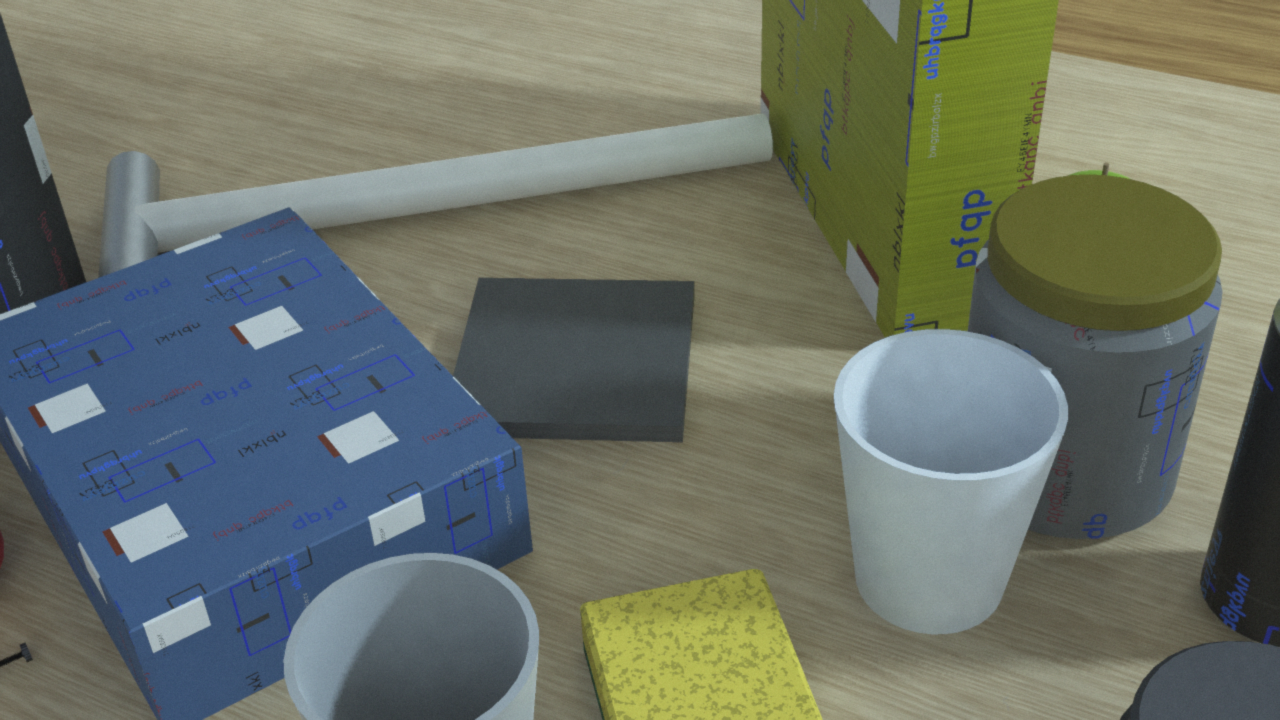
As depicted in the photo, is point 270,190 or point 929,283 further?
point 270,190

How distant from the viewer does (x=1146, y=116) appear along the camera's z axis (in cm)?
85.5

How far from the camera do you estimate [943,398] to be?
0.586m

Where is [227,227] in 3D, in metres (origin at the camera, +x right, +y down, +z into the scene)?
(-0.203, -0.065, 0.776)

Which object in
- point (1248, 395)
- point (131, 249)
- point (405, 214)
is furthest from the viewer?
point (405, 214)

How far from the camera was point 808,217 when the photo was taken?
79.2 centimetres

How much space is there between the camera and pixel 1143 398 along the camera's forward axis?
0.562 meters

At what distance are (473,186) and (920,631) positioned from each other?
13.39 inches

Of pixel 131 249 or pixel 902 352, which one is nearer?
pixel 902 352

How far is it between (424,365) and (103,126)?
36.8 centimetres

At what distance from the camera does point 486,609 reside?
49.7cm

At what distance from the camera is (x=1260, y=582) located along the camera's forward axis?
1.802ft

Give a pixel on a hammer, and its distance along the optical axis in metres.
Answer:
(413, 186), 0.788 metres

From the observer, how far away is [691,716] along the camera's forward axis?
0.524 metres

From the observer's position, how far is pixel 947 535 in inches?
21.08

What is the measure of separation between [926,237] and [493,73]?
0.342m

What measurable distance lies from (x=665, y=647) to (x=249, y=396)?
192 mm

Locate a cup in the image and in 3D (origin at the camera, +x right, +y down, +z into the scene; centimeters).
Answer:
(945, 423), at (11.5, 2.4, 59.2)

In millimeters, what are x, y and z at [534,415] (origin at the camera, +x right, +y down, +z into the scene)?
(-45, 24, 668)
